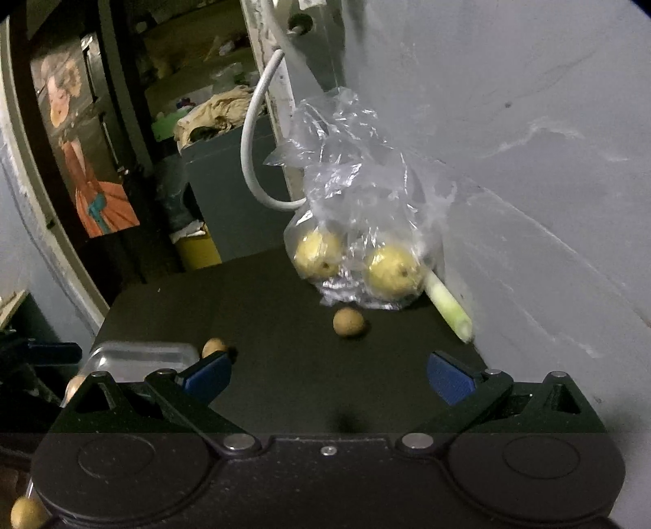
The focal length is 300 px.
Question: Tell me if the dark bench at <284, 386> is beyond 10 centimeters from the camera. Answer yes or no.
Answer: yes

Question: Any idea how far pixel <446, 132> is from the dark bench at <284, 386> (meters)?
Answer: 0.258 meters

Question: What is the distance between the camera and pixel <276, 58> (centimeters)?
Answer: 41.9 centimeters

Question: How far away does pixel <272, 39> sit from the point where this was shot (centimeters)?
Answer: 39.4 centimeters

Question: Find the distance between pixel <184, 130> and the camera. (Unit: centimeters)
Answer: 121.7 centimeters

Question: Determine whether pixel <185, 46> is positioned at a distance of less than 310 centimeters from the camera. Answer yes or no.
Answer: yes

